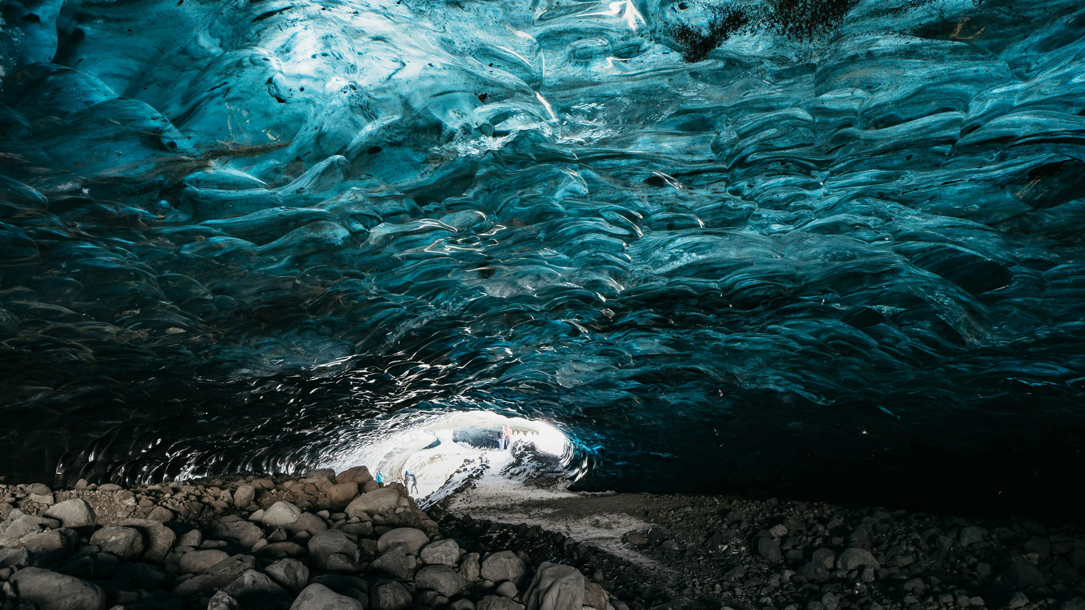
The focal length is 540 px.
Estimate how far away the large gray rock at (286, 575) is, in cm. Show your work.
Edges: (274, 562), (304, 587)
True size ≈ 30.2 cm
Size in pixels = √((304 - 274)² + (587 - 562)²) = 39 px
Distance from the camera = focal length × true size / size in pixels = 540 × 30.2 / 39 = 418.2 cm
